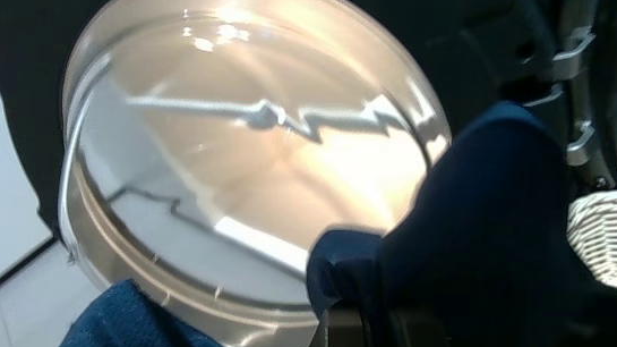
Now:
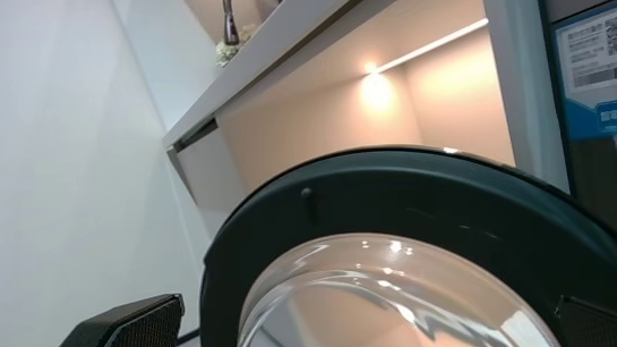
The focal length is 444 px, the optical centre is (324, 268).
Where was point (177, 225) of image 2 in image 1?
hidden
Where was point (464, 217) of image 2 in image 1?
out of view
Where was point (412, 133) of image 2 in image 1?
out of view
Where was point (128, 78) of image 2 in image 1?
out of view
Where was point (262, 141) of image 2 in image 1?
out of view
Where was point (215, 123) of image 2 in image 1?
out of view
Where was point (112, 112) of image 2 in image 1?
out of view
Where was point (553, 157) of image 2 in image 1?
out of view
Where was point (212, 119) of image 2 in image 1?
out of view
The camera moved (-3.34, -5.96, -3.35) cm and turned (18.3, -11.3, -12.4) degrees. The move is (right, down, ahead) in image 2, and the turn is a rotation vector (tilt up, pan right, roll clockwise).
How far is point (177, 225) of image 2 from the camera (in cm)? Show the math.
Same point in image 1: hidden, so can't triangulate
Estimated depth: about 153.6 cm
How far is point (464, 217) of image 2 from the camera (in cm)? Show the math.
Same point in image 1: out of view, so can't triangulate
Estimated depth: about 28.0 cm
